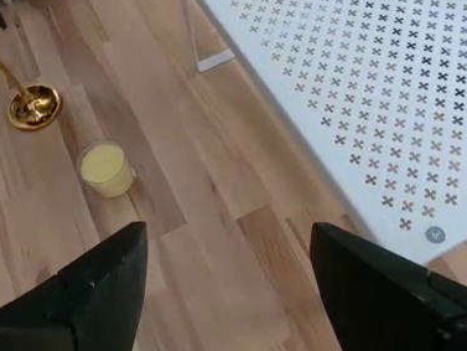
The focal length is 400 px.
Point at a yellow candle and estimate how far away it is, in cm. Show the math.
Location: (107, 173)
Edges: (94, 145), (117, 195)
Span in pixels = √((117 − 94)² + (195 − 145)²) = 55 px
Actual span ≈ 5.8 cm
Distance from the camera = focal length × actual span / span in pixels = 400 × 5.8 / 55 = 42.2 cm
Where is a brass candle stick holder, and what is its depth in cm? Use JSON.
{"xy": [35, 104], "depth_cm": 48.5}
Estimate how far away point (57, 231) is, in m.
0.420
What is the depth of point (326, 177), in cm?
25.5
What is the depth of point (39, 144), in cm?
47.2
